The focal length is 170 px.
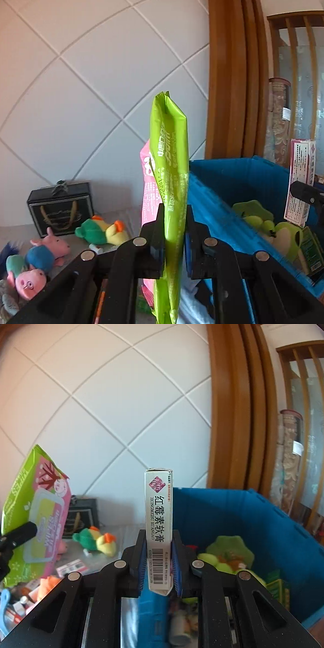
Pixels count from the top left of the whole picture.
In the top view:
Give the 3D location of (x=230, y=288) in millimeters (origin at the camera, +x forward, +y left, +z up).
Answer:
(46, -25, -48)

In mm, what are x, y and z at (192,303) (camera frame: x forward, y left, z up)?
(301, -69, -350)

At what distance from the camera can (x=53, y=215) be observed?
508mm

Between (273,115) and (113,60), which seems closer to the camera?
(113,60)

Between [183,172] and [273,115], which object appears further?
[273,115]

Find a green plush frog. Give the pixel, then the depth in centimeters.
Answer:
(281, 227), 30.2 centimeters

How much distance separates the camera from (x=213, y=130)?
2.445 feet

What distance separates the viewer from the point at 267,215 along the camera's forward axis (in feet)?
1.516

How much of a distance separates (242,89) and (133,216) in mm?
788

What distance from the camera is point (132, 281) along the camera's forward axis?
0.177 feet

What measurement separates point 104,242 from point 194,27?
99.3 centimetres

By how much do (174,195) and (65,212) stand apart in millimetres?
594

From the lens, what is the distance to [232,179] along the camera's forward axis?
24.11 inches

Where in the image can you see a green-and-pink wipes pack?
(171,172)

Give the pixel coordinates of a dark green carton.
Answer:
(311,252)

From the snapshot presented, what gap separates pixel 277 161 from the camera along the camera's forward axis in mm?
956

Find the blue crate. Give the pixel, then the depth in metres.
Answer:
[242,178], 0.626 metres

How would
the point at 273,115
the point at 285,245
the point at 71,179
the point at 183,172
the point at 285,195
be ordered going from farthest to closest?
the point at 273,115, the point at 71,179, the point at 285,195, the point at 285,245, the point at 183,172

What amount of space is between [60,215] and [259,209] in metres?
0.703

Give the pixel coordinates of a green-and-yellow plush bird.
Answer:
[103, 231]

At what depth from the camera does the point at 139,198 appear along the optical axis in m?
0.759

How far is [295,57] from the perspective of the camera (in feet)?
2.613
